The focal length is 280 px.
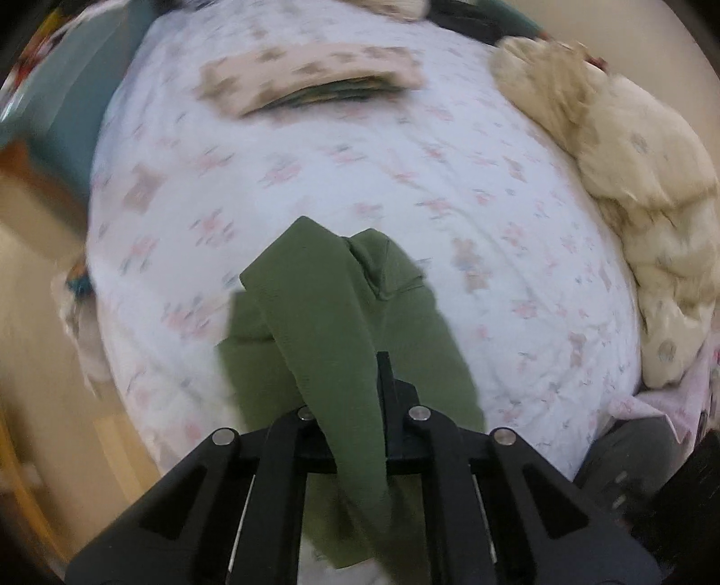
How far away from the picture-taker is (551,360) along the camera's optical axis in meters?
0.33

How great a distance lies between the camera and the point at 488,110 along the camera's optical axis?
0.48 metres

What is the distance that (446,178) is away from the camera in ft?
1.25

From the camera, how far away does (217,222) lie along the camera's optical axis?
10.92 inches

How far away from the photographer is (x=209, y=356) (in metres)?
0.23

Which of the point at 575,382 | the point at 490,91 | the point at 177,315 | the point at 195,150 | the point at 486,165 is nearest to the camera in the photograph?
the point at 177,315

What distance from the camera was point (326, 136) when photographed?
1.140 ft

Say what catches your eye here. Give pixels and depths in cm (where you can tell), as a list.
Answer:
- green pants (342,324)
- cream duvet (630,180)
- floral bed sheet (315,180): 32.5 cm
- folded bear-print garment (311,77): 30.1 cm

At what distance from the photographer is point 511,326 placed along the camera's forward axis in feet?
1.10

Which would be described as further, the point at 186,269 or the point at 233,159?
the point at 233,159

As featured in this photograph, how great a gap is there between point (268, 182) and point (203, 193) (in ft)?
0.27

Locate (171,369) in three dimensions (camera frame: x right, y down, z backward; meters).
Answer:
(-0.185, 0.078, -0.216)

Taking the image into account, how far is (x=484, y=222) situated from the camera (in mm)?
372

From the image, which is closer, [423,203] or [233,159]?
[233,159]

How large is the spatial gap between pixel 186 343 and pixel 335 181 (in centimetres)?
25.7

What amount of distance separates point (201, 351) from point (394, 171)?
32.6 cm

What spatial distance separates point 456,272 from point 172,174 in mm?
387

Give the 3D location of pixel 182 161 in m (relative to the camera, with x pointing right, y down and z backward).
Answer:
(-0.232, -0.164, -0.276)
